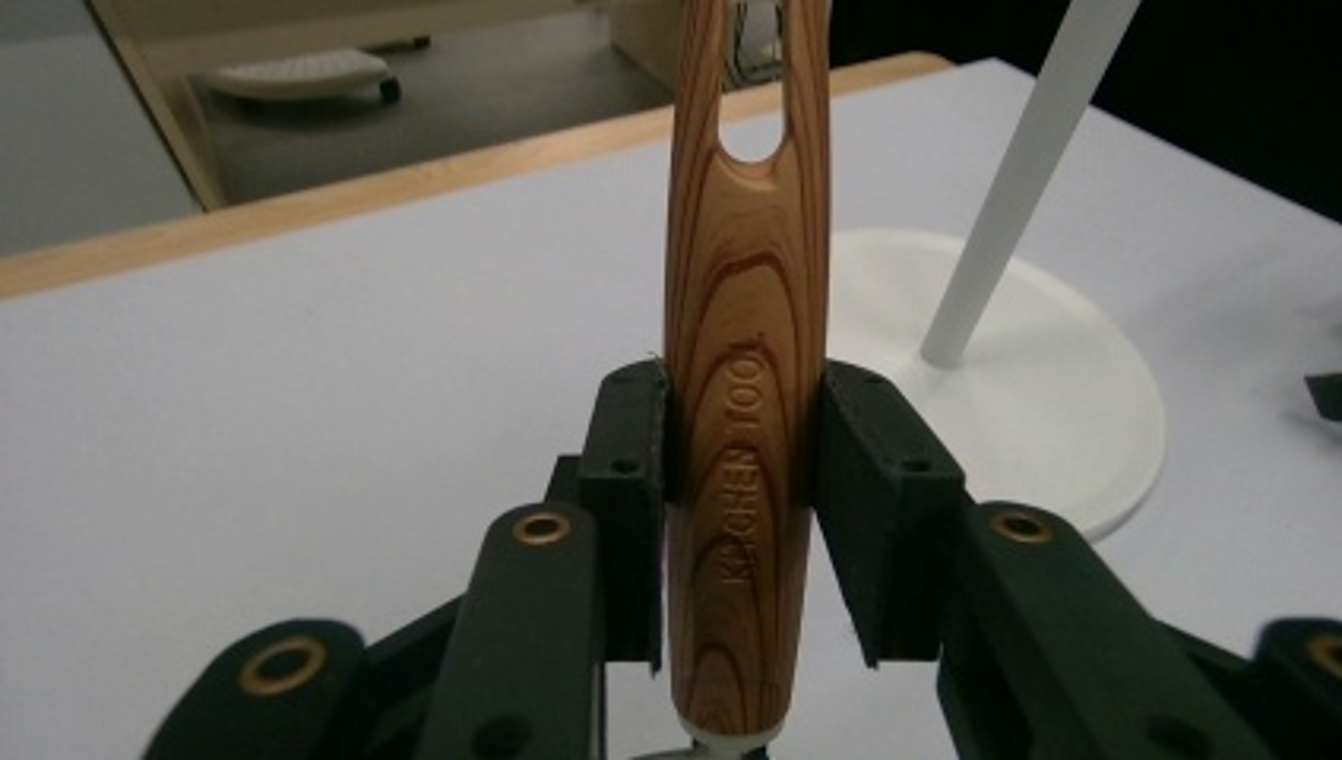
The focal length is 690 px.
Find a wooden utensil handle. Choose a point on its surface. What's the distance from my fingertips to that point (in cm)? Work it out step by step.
Where the fingertips would meet: at (729, 426), depth ≈ 11.4 cm
Wooden utensil handle: at (748, 235), depth ≈ 9.1 cm
Ahead = object depth - fingertip depth = 9.1 - 11.4 = -2.3 cm
Right of the fingertips ≈ 0.1 cm
Down from the fingertips ≈ -2.7 cm
Straight-line distance = √(ahead² + right² + down²) = √((-2.3)² + 0.1² + (-2.7)²) = 3.5 cm
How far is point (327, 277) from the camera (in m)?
0.375
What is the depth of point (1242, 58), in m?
0.890
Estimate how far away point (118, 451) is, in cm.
29.2
